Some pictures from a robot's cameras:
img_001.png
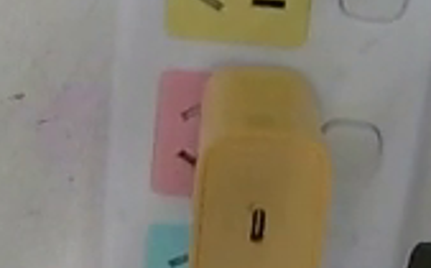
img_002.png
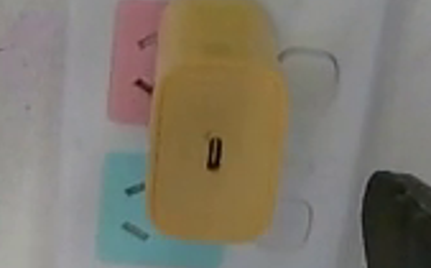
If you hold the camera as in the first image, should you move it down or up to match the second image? down
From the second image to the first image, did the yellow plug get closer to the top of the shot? no
